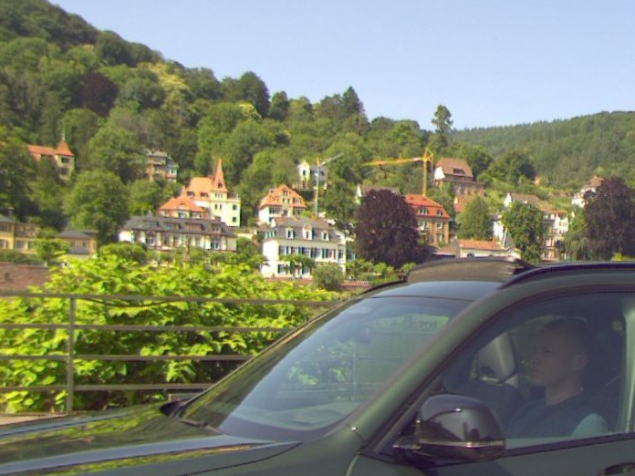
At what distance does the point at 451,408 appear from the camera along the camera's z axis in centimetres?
238

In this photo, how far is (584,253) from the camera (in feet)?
10.8

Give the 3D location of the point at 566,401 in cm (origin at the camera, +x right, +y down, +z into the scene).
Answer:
(91, 57, 315)

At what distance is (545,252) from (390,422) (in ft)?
3.52

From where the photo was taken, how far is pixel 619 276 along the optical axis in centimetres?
294

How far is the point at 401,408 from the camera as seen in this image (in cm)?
255

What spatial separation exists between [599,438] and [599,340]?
58 cm

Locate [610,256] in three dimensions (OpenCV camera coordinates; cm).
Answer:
(113, 6, 335)

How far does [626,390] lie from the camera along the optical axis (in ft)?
10.5

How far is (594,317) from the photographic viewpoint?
10.2 feet

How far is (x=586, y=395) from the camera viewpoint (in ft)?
10.1

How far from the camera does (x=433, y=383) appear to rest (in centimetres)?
251

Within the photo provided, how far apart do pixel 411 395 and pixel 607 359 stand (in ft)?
3.58

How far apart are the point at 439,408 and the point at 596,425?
0.84m

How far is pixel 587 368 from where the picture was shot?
3.17 metres

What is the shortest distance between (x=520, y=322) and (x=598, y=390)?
58 centimetres

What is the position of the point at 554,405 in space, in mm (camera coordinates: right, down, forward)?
(876, 590, 3205)
